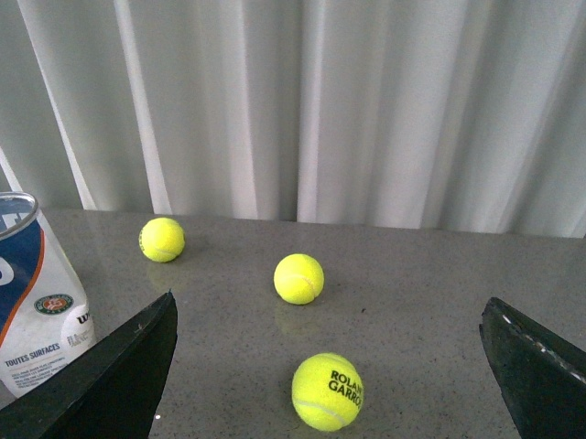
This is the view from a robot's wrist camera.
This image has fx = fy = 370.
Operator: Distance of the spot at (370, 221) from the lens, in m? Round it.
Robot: 0.72 m.
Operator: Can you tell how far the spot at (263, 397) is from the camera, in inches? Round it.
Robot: Depth: 15 in.
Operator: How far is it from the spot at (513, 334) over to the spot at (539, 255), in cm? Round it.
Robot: About 65 cm apart.
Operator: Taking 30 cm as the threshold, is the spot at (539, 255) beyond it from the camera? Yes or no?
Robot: yes
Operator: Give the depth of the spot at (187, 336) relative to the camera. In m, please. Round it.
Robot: Approximately 0.45 m.
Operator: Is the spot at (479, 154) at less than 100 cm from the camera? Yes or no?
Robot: yes
